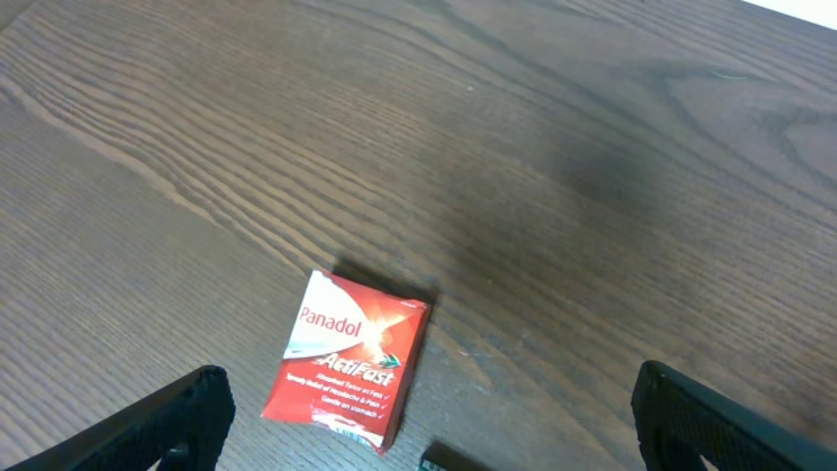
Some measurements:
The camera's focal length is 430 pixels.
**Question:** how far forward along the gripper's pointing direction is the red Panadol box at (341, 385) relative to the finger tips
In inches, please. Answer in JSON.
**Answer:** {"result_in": 3.8}

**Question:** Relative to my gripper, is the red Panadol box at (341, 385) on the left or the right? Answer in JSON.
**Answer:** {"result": "left"}

